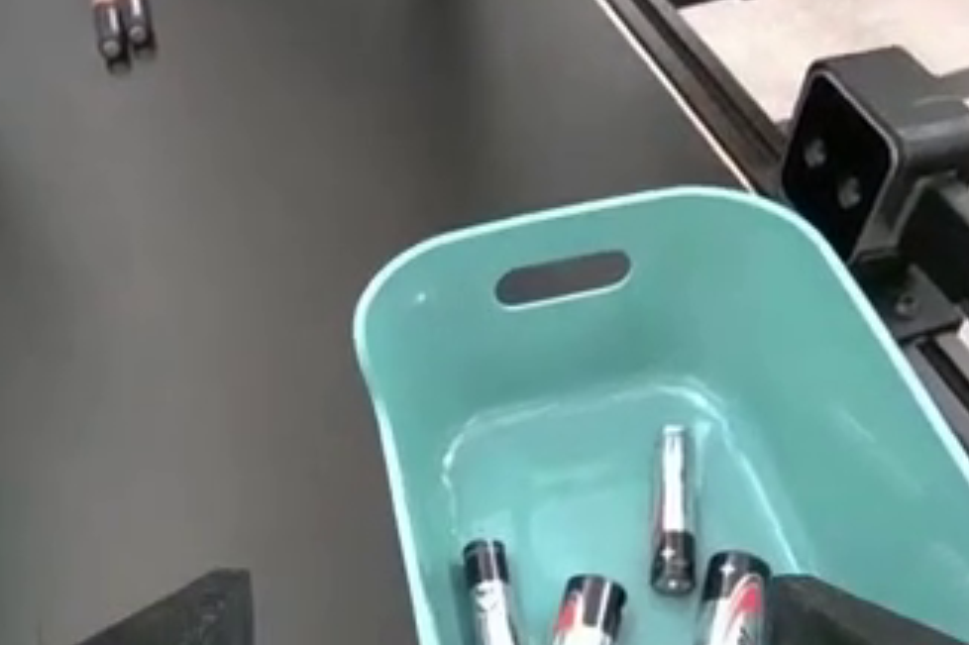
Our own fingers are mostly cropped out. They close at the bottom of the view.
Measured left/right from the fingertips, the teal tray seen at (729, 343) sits seven centimetres to the right.
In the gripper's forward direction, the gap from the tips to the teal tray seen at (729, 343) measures fourteen centimetres.
